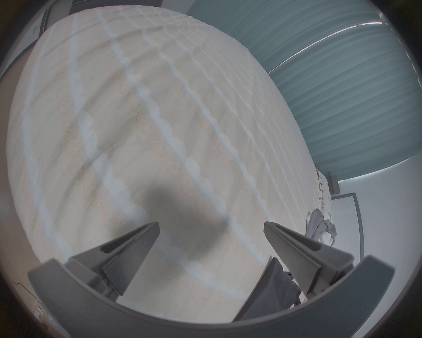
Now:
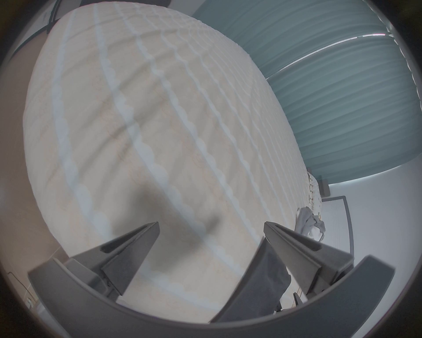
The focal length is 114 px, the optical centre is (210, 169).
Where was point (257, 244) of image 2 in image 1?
[264, 266]
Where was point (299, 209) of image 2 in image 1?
[309, 214]
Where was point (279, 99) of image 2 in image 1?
[282, 94]
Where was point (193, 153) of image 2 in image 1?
[180, 181]
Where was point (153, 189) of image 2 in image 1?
hidden
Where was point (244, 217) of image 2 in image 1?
[249, 242]
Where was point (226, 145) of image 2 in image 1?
[225, 161]
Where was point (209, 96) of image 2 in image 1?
[201, 99]
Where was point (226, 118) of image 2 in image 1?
[225, 125]
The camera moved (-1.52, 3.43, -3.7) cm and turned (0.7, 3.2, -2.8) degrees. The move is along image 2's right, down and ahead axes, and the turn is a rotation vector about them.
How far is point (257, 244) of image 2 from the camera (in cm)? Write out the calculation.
In image 1: (264, 266)
Lens distortion: too large to triangulate
Depth by eye: about 20.9 cm
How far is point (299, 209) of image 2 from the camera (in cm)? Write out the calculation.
In image 1: (309, 214)
Lens distortion: too large to triangulate
Depth by eye: about 48.2 cm
